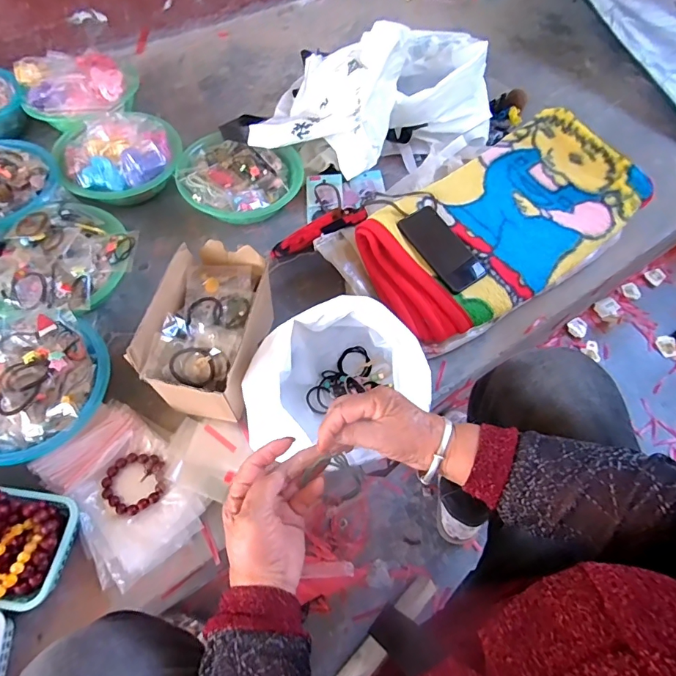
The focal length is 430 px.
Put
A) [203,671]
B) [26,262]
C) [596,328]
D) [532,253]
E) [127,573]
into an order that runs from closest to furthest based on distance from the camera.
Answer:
[203,671]
[127,573]
[26,262]
[532,253]
[596,328]

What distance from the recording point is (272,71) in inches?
45.07

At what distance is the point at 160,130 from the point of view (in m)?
0.875

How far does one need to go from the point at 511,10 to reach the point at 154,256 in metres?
1.549

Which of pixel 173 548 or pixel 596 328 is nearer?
pixel 173 548

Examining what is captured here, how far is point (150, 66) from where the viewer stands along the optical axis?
3.585ft

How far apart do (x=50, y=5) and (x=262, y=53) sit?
49.4cm

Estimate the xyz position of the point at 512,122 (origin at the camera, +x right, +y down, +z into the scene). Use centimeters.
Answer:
(43.4, -53.9, 107.6)

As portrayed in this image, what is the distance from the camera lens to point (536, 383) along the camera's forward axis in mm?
436

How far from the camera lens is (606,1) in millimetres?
1178

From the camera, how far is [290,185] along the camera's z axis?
86.9 cm

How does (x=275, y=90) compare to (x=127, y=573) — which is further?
(x=275, y=90)

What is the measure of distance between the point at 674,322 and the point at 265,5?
4.664 ft

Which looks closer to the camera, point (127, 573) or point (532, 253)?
point (127, 573)

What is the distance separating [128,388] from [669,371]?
113.1 cm

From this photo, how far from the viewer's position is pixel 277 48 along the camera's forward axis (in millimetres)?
1217

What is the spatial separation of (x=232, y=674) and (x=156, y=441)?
39.7 centimetres

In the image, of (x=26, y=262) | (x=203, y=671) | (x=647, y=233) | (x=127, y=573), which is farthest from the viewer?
(x=647, y=233)

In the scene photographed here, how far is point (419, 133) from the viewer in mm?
960

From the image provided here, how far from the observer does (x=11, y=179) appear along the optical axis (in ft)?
2.476

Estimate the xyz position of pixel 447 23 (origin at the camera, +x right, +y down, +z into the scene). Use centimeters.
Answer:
(33.5, -96.3, 131.9)

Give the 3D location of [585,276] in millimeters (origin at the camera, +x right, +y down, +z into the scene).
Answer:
(502, -126, 875)

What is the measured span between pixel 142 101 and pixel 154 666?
1114mm
